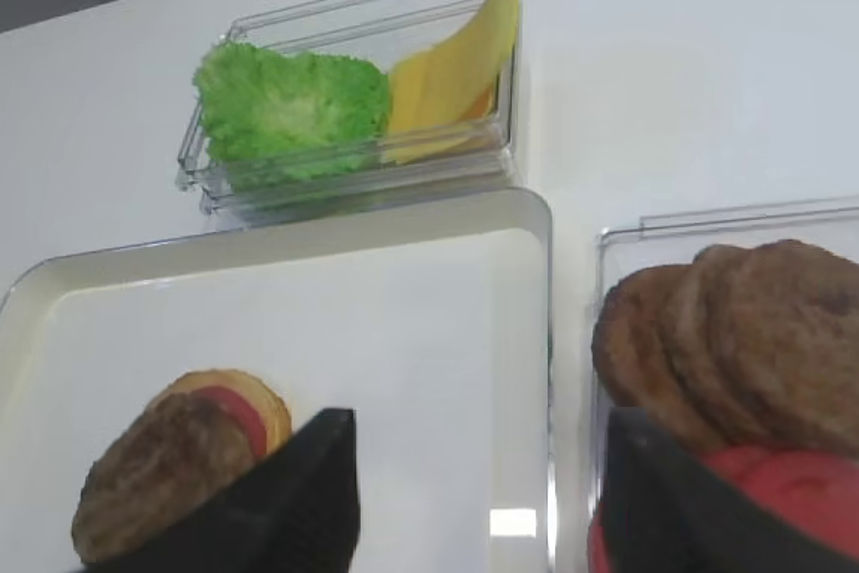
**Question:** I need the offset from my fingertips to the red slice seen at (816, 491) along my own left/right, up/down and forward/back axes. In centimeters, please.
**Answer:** right 12.5 / down 9.4 / forward 12.5

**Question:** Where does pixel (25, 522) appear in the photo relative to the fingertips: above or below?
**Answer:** below

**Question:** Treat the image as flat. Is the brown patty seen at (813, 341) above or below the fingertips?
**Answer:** above

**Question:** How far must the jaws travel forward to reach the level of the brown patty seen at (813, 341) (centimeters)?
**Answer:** 15.7

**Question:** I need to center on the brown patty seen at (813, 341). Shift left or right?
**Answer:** right

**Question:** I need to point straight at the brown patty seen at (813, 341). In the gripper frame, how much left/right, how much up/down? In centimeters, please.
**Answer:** right 13.0 / down 4.8

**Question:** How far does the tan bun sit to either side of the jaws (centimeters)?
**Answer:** left 12.0

